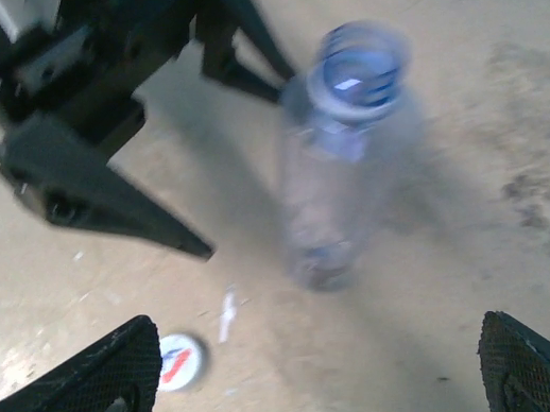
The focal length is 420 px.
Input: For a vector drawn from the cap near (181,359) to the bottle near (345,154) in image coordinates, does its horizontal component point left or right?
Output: right
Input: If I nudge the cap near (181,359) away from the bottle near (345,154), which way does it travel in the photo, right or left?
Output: left
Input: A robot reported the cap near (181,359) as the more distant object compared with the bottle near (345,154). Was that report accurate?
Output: yes
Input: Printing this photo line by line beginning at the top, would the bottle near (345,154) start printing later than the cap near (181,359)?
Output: no
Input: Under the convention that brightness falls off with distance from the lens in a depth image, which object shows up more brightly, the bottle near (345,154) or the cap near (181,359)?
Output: the bottle
